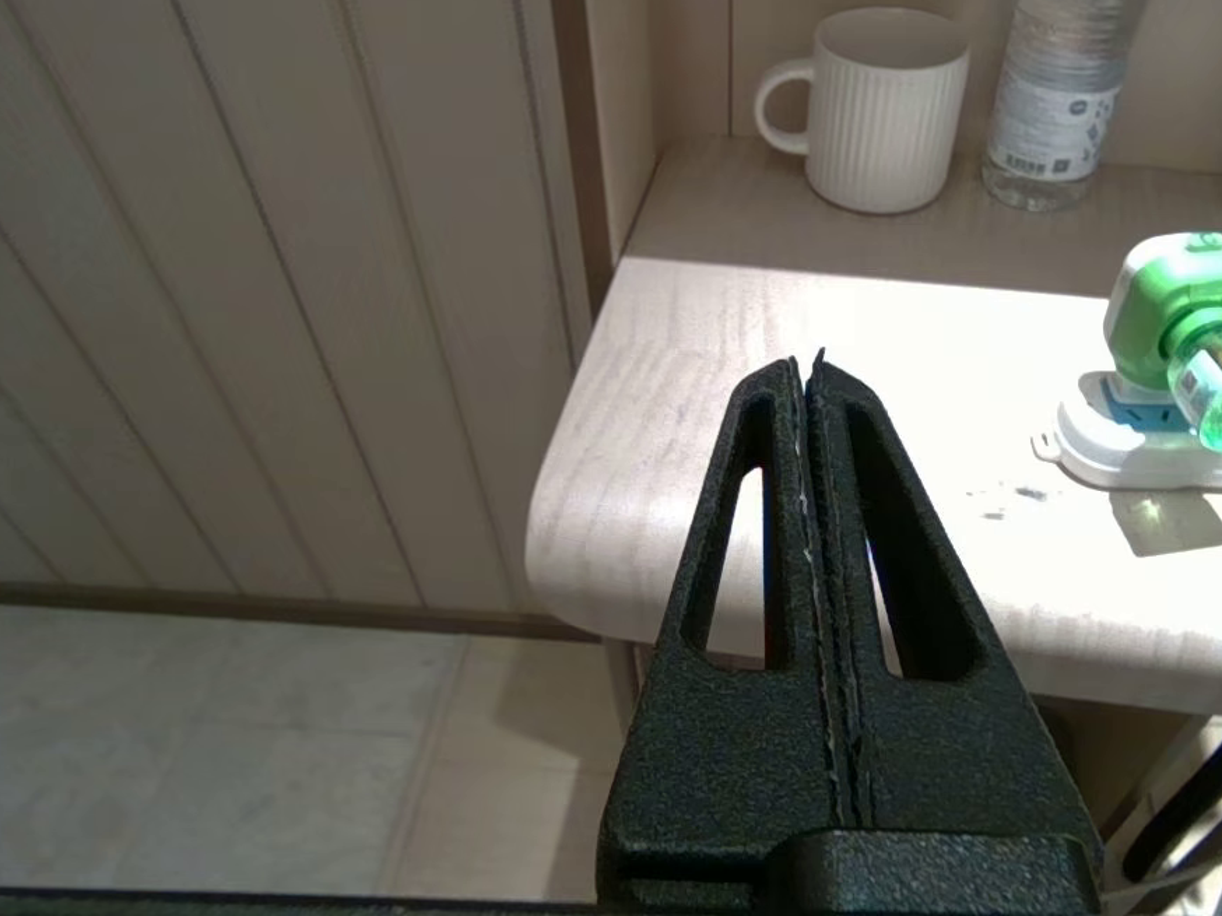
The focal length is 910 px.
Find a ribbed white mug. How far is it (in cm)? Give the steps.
Location: (884, 127)
Edge pixels: (837, 205), (877, 7)
Span in the image = √((877 - 837)² + (205 - 7)²) = 202 px
Physical span ≈ 12.3 cm
Distance from the camera = focal length × physical span / span in the image = 910 × 12.3 / 202 = 55.4 cm
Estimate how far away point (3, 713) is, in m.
1.411
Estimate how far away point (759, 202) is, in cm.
61.3
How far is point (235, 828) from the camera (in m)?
1.265
